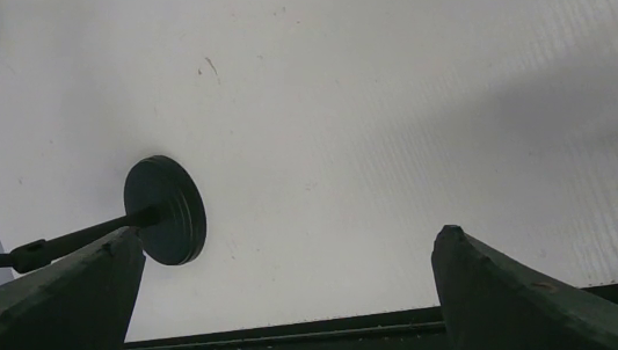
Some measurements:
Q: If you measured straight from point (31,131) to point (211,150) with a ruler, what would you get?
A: around 350 millimetres
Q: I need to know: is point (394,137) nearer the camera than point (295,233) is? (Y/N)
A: Y
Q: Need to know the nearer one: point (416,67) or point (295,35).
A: point (416,67)
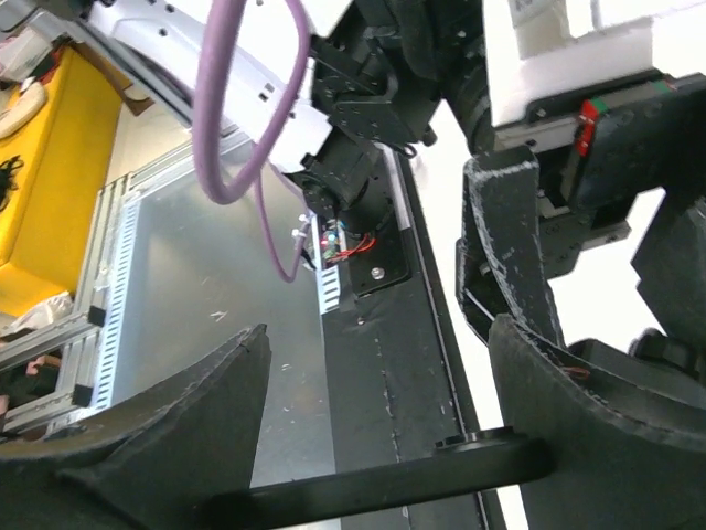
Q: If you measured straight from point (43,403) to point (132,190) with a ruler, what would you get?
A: around 382 millimetres
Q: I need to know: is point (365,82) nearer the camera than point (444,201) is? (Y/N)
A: Y
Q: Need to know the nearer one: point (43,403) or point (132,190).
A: point (43,403)
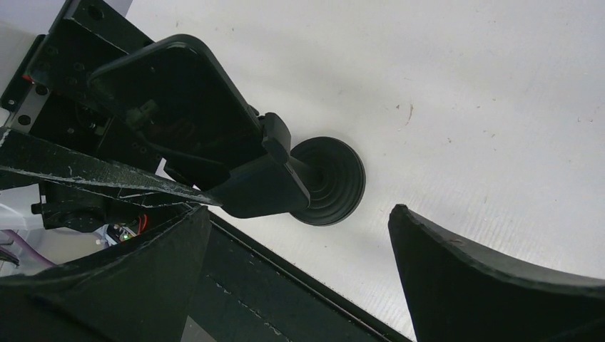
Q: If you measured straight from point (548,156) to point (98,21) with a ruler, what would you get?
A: around 394 millimetres
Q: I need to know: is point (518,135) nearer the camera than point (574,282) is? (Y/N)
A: N
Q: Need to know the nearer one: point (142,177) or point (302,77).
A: point (142,177)
